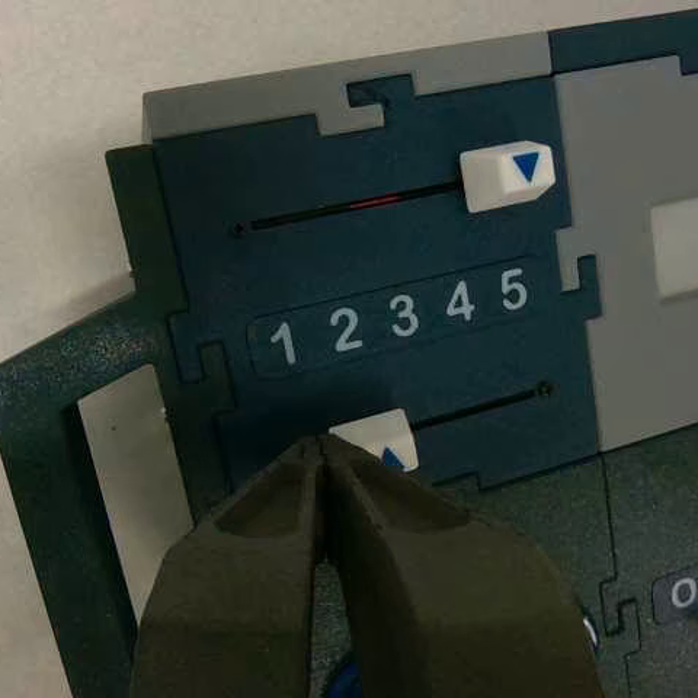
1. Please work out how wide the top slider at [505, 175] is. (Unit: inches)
0.5
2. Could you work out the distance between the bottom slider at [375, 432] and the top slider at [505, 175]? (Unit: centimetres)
6.4
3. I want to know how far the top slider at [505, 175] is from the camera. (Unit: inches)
5.4
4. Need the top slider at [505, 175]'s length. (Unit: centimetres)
2.0
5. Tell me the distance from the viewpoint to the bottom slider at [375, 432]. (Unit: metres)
0.147
